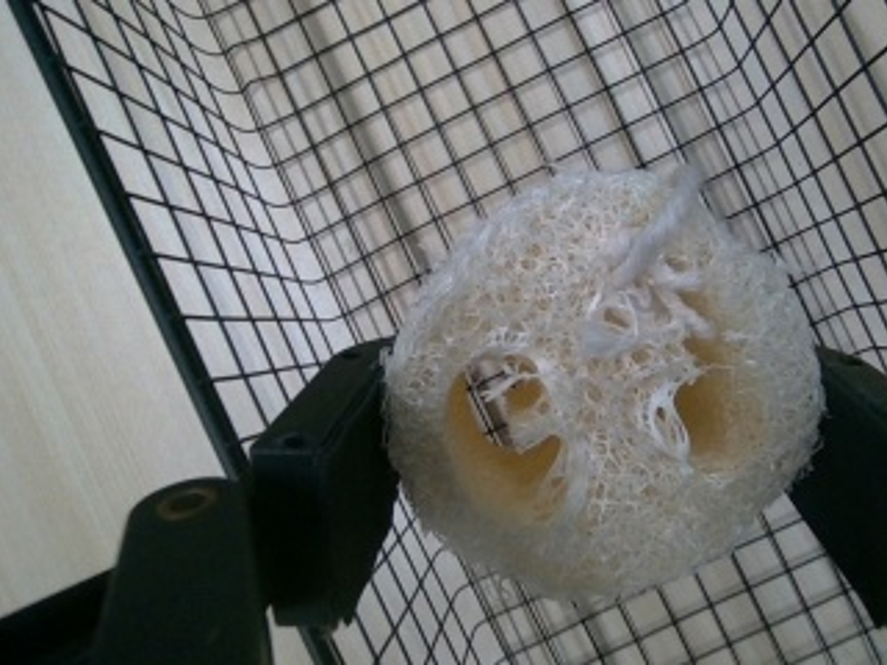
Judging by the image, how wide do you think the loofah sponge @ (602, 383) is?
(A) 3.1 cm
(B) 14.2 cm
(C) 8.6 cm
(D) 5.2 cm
D
